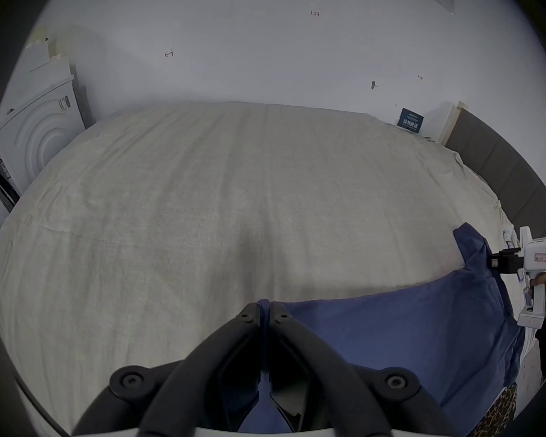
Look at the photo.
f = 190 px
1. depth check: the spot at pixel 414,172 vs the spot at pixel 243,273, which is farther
spot at pixel 414,172
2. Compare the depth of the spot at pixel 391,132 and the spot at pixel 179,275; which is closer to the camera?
spot at pixel 179,275
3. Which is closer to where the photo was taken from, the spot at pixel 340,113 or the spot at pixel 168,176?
spot at pixel 168,176
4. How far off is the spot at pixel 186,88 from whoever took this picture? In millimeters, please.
705
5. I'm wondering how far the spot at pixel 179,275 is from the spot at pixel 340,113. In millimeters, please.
864
